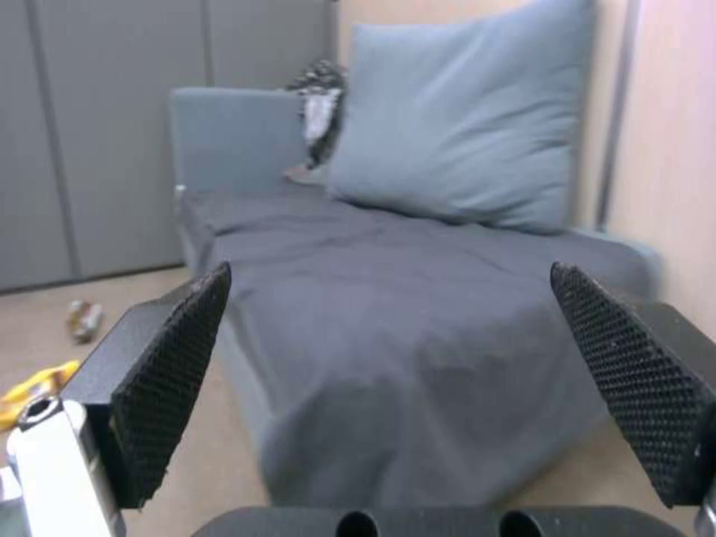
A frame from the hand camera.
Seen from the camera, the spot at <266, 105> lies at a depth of 1.45 m.
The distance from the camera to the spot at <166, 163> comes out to 1.46 m.
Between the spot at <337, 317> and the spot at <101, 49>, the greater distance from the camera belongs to the spot at <101, 49>.
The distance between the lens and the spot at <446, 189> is 0.84 m.
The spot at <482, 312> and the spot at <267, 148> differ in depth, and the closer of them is the spot at <482, 312>.
